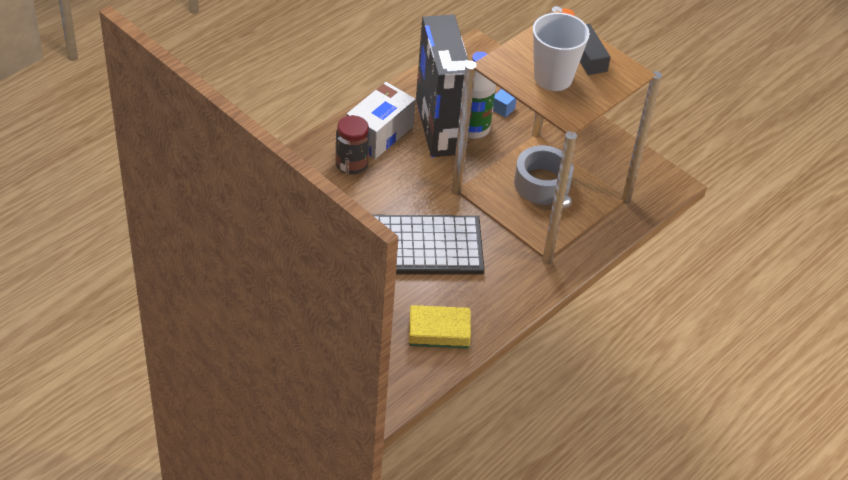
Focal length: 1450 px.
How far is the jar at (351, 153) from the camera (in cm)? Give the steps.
True span ≈ 10.9 cm
Edge pixels: (351, 174), (353, 115)
Span in pixels = sqrt((353 - 351)^2 + (174 - 115)^2) = 59 px
Depth = focal length * true span / span in pixels = 1450 * 10.9 / 59 = 267.9 cm
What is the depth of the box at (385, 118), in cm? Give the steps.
True span ≈ 9.7 cm
Edge pixels: (367, 97), (400, 136)
Span in pixels = sqrt((400 - 367)^2 + (136 - 97)^2) = 51 px
Depth = focal length * true span / span in pixels = 1450 * 9.7 / 51 = 275.8 cm
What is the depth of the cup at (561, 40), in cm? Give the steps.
True span ≈ 12.3 cm
Edge pixels: (561, 13), (561, 89)
Span in pixels = 89 - 13 = 76 px
Depth = focal length * true span / span in pixels = 1450 * 12.3 / 76 = 234.7 cm
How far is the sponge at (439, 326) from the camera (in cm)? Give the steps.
True span ≈ 10.2 cm
Edge pixels: (409, 325), (470, 328)
Span in pixels = sqrt((470 - 409)^2 + (328 - 325)^2) = 61 px
Depth = focal length * true span / span in pixels = 1450 * 10.2 / 61 = 242.5 cm
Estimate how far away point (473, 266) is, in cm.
250.5
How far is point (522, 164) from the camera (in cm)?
262.2
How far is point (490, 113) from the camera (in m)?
2.708
